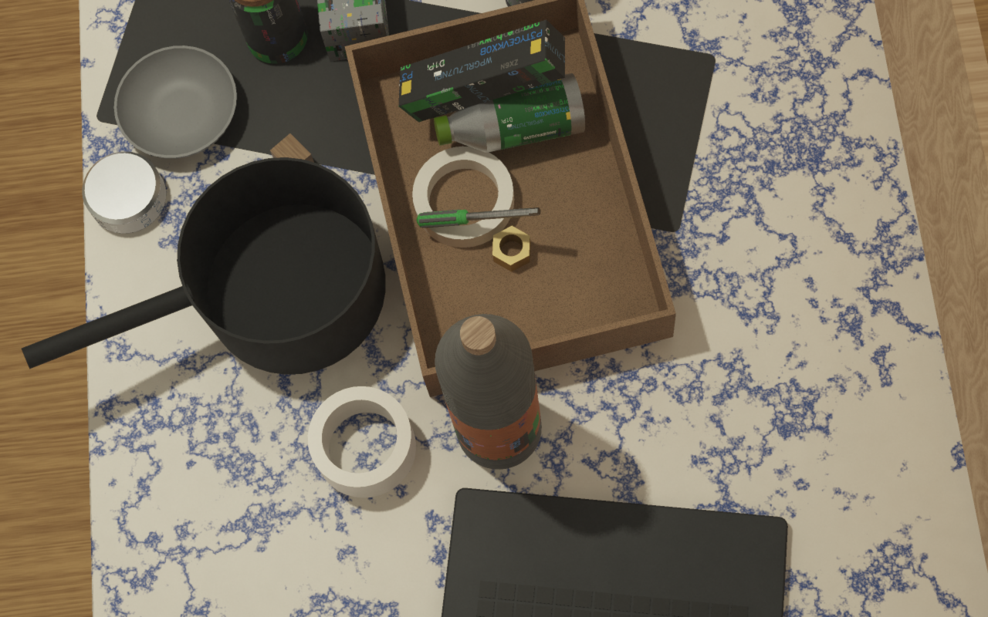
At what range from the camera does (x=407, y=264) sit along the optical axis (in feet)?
5.928

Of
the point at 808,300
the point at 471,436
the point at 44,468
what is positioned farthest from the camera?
the point at 44,468

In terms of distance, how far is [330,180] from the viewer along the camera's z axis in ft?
5.735

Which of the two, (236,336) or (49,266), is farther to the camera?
(49,266)

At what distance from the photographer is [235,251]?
1824mm

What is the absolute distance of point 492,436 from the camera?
1.609 m

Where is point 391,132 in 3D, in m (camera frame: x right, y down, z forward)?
(-0.112, -0.193, 1.859)

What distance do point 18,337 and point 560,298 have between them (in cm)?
135.3

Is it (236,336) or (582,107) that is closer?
(236,336)

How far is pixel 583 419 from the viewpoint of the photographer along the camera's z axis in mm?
1743

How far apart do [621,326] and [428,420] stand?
8.91 inches

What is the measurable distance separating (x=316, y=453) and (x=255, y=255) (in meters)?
0.248

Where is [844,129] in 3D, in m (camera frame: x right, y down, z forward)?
(0.378, -0.193, 1.831)

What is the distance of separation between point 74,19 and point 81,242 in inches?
16.86

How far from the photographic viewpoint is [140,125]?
1.874 m

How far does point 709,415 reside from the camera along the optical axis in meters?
1.737

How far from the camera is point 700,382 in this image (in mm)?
1749
